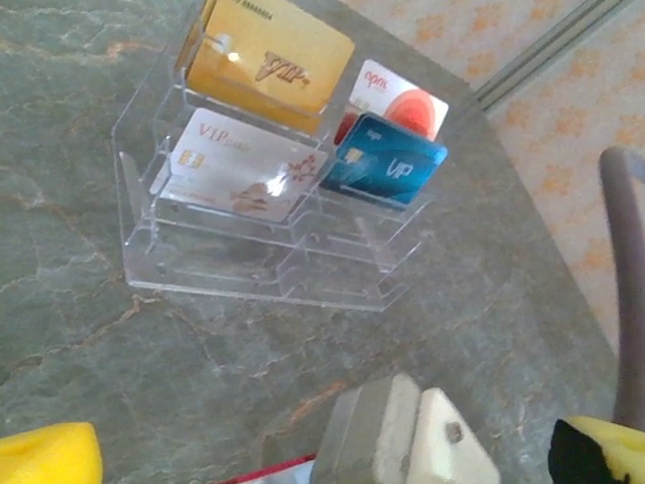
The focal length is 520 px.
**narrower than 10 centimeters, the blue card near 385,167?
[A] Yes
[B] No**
[A] Yes

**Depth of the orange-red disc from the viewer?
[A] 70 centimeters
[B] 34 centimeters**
[B] 34 centimeters

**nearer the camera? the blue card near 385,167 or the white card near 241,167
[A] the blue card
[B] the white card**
[B] the white card

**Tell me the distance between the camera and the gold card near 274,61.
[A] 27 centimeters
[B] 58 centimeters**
[A] 27 centimeters

